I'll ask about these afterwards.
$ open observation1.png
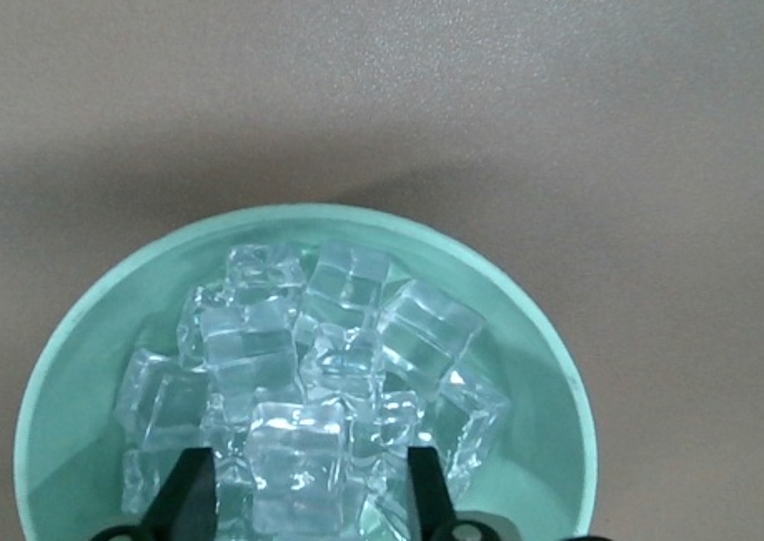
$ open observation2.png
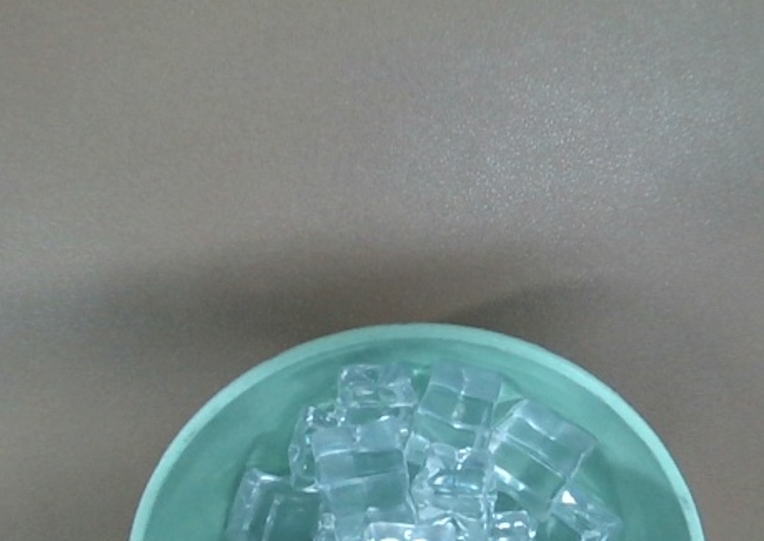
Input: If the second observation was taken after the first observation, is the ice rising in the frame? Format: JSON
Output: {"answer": "no"}
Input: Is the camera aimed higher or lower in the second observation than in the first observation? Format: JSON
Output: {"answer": "higher"}
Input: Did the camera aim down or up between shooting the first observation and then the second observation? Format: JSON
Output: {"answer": "up"}
